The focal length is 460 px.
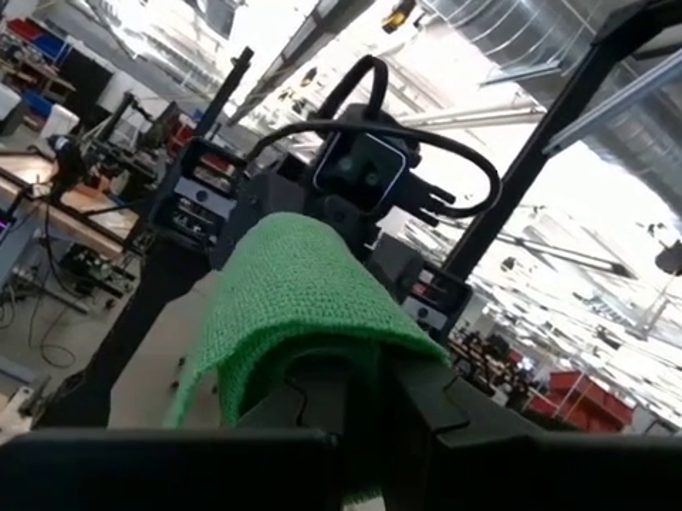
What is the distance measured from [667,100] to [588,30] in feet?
2.517

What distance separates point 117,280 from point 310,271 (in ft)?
11.667

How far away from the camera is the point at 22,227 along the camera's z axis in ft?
6.365

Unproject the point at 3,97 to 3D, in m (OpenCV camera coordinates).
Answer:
(-2.640, -1.242, 3.388)

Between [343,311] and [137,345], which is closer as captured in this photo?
[343,311]

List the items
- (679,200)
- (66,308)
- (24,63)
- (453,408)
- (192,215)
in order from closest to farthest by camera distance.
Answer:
(453,408)
(192,215)
(66,308)
(679,200)
(24,63)

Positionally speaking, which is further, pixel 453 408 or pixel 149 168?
pixel 149 168

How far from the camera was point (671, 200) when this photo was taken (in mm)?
3209

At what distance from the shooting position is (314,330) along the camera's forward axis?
84 millimetres

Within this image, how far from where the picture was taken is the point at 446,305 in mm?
277

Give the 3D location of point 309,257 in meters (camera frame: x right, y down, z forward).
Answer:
(-0.008, 0.001, 0.109)

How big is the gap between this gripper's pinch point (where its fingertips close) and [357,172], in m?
0.174

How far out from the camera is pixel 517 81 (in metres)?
2.886

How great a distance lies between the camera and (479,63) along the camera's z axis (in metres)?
3.322

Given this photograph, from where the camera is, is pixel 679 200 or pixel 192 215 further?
pixel 679 200

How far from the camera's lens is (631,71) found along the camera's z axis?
96.46 inches

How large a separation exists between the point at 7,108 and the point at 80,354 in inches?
90.44

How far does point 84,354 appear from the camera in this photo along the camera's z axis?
2.487 metres

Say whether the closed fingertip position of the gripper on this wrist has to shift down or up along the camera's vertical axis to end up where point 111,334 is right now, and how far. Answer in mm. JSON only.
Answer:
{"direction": "down", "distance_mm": 88}

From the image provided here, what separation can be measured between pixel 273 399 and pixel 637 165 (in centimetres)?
359.6

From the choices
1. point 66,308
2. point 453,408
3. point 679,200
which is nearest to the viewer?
point 453,408

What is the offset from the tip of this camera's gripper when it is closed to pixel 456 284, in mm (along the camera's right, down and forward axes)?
(64, -3, 161)

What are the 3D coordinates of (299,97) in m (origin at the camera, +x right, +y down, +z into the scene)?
(-0.442, -1.644, 4.765)

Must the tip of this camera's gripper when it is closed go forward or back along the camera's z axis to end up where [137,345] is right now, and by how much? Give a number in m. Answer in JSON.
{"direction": "forward", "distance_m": 0.489}

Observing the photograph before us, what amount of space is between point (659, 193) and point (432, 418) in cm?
379.6

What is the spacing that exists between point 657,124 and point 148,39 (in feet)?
14.036

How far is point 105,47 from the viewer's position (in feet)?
14.192
